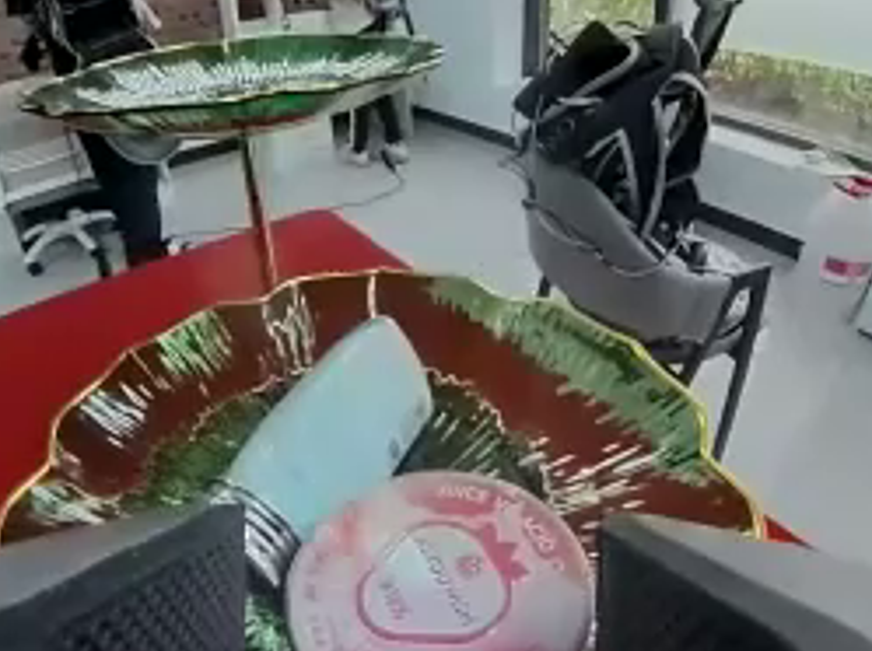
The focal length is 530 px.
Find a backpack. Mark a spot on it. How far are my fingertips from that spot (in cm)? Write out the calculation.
Where the fingertips would meet: pixel (389, 503), depth ≈ 10.7 cm
Backpack: pixel (618, 110), depth ≈ 67.2 cm
Forward = object depth - fingertip depth = 67.2 - 10.7 = 56.5 cm
Right of the fingertips ≈ 27.0 cm
Down from the fingertips ≈ -24.7 cm
Distance = √(forward² + right² + down²) = √(56.5² + 27.0² + (-24.7)²) = 67.3 cm
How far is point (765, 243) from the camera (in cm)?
213.2
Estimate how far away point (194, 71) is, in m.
0.243
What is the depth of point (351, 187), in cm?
281.9
